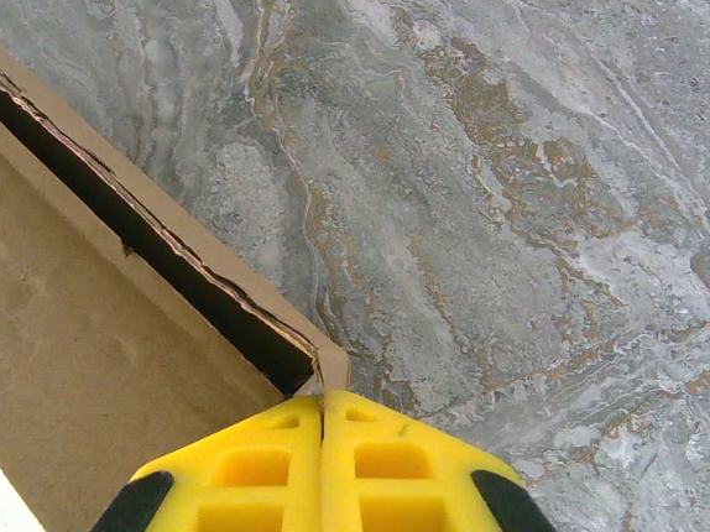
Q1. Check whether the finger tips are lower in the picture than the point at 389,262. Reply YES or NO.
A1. YES

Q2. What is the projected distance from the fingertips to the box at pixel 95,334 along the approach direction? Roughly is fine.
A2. roughly 1 in

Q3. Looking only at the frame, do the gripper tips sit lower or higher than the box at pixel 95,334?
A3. lower

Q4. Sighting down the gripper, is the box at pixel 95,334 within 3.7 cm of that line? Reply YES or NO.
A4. NO

